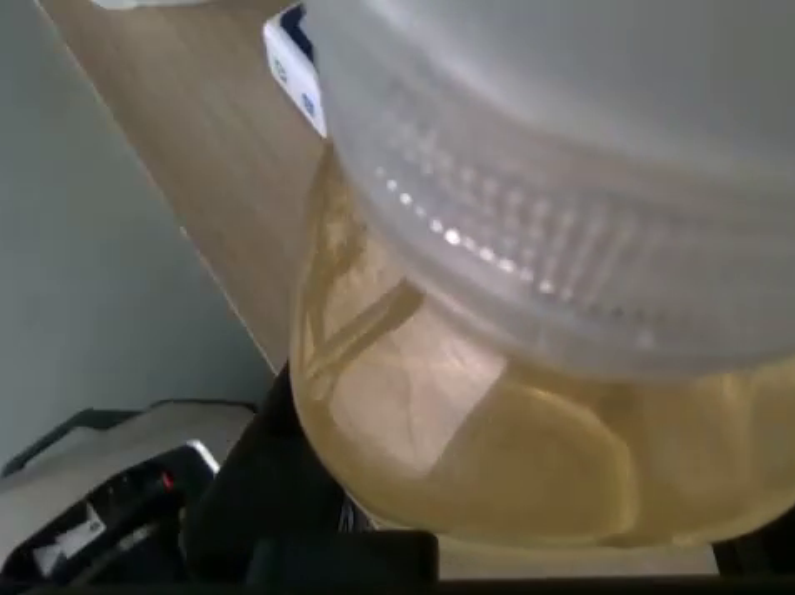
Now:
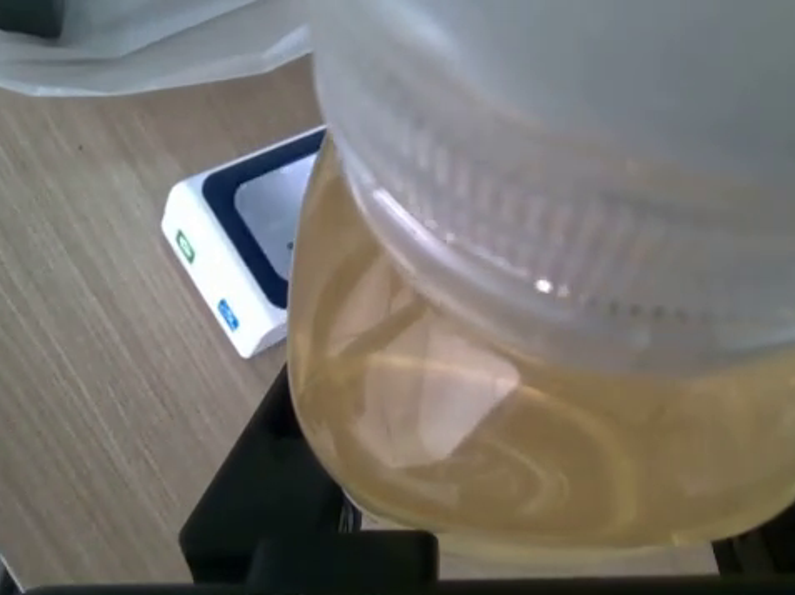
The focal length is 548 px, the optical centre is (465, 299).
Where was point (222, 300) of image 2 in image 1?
[303, 94]
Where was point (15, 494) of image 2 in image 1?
[199, 222]
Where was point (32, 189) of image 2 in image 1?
[204, 69]
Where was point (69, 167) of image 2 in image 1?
[223, 55]
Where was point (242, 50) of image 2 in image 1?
out of view
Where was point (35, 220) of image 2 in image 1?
[206, 84]
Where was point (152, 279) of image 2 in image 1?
[271, 108]
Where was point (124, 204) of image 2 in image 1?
[254, 70]
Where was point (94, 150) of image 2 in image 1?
[236, 44]
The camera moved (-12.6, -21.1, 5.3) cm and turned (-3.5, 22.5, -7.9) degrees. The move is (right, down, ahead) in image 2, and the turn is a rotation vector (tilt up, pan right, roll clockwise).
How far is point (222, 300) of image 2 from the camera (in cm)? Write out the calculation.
In image 1: (303, 94)
Lens distortion: small
Corrected for the turn = (303, 94) rotated by (3.5, -22.5, 7.9) degrees = (57, -40)
Parallax in y = -40 - 300 = -340 px
Pixels from centre = -40 - 299 = -339 px
Depth = (focal length * move down - pixels from centre * move ahead) / parallax = (548 * (-21.1) - (-339) * 5.3) / (-340) = (-11562.8 - (-1796.7)) / (-340) = -9766.1 / (-340) = 28.7 cm
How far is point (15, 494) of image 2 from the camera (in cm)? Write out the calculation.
In image 1: (199, 222)
Lens distortion: small
Corrected for the turn = (199, 222) rotated by (3.5, -22.5, 7.9) degrees = (-136, 86)
Parallax in y = 86 - 494 = -408 px
Pixels from centre = 86 - 299 = -213 px
Depth = (focal length * move down - pixels from centre * move ahead) / parallax = (548 * (-21.1) - (-213) * 5.3) / (-408) = (-11562.8 - (-1128.9)) / (-408) = -10433.9 / (-408) = 25.6 cm
